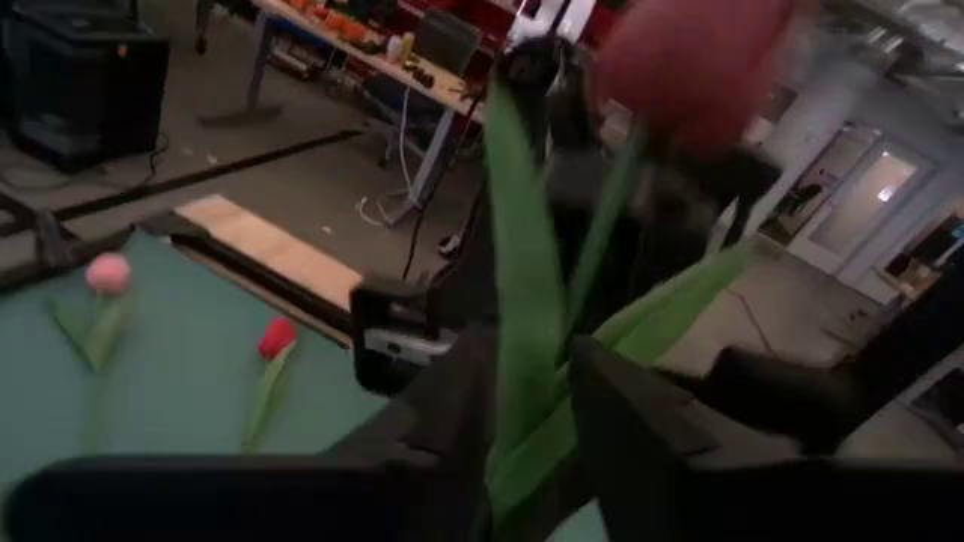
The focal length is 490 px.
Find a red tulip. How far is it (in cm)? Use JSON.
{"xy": [279, 333], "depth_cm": 51.2}
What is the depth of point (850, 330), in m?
4.814
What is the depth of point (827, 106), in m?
4.609
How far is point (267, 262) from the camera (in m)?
0.625
